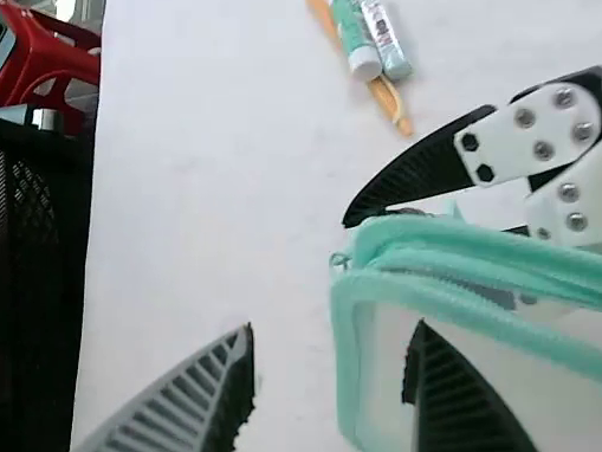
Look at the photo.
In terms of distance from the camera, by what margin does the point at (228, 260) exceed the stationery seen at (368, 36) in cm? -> Close to 6.1cm.
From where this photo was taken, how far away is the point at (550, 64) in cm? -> 31.4cm.
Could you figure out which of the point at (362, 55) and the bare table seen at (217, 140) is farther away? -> I think the bare table seen at (217, 140).
